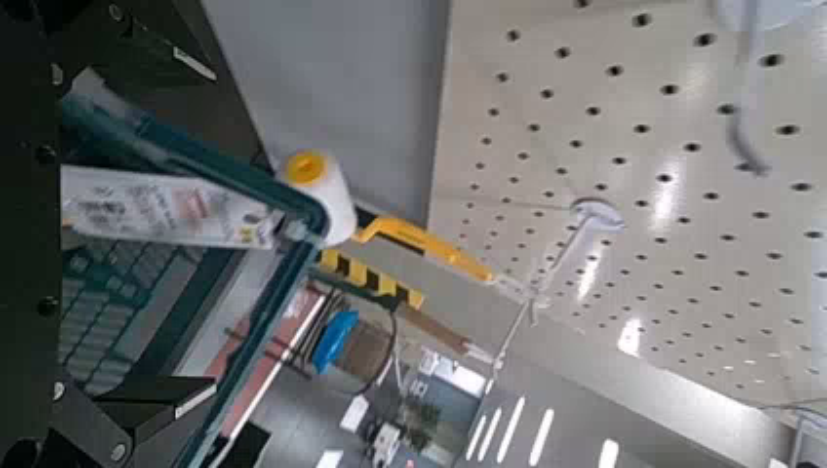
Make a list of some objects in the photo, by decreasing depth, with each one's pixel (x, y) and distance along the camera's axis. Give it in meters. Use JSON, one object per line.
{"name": "white pegboard hook", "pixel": [599, 215], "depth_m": 0.316}
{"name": "white perforated metal panel", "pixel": [716, 273], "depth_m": 0.311}

